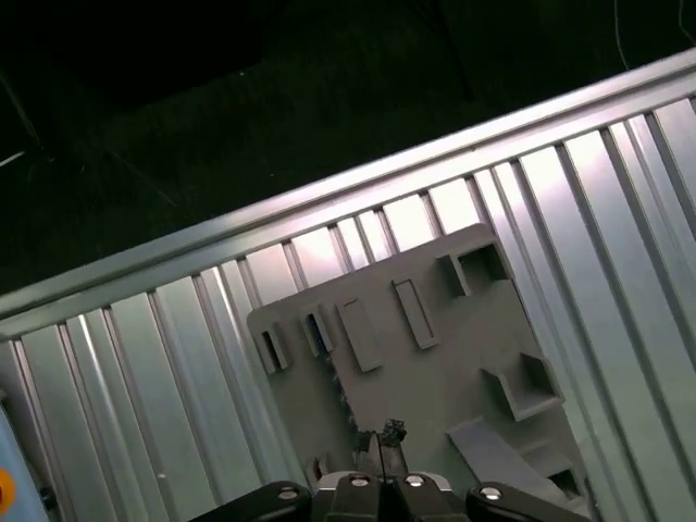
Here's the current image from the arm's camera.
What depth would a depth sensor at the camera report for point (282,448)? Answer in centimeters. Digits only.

34.2

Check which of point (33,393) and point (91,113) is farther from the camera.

point (91,113)

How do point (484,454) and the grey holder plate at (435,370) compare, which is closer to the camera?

point (484,454)

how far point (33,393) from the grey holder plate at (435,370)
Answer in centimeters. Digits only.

32.7

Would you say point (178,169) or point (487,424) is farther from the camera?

point (178,169)

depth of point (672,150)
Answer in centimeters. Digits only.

35.2

